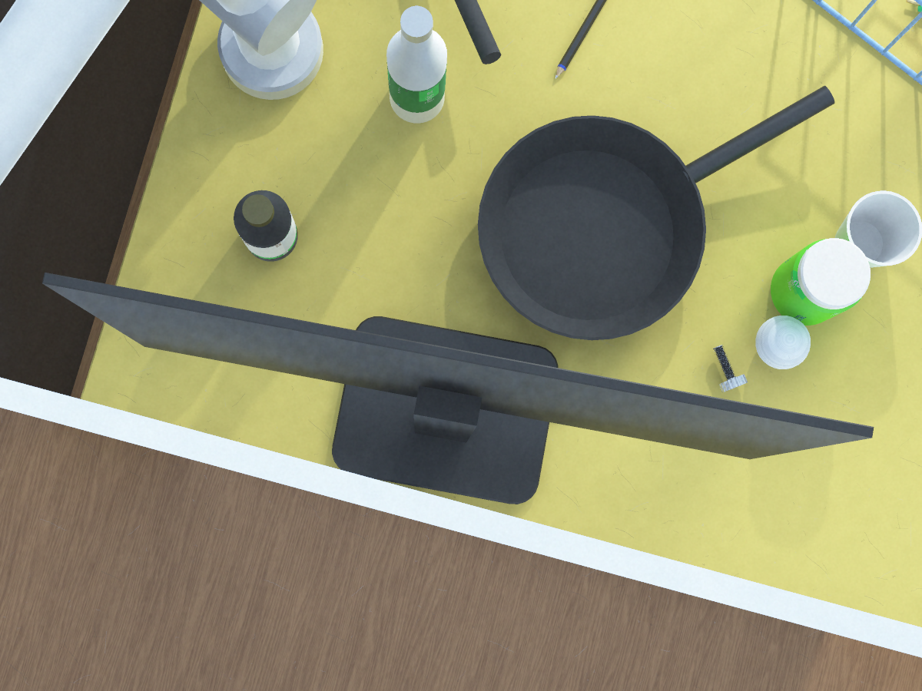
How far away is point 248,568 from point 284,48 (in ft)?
3.346

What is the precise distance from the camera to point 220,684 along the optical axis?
2.173 m

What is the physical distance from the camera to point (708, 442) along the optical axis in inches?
48.82

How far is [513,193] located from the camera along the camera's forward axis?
59.00 inches

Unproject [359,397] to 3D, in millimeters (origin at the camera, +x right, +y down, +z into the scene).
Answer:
(-106, 54, 1461)

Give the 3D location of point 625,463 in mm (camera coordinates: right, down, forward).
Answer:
(174, 125, 1470)

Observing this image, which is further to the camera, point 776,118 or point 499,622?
point 499,622

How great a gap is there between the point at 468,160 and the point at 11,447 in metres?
1.071

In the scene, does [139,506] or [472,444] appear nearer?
[472,444]

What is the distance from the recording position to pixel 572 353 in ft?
4.866

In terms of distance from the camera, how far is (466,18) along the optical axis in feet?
4.790

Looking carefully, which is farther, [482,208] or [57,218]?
[57,218]

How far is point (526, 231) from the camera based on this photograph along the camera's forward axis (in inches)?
58.81

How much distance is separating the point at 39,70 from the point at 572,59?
0.676 metres

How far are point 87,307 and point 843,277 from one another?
2.424ft

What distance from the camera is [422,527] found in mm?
2212

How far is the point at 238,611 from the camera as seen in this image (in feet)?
7.177
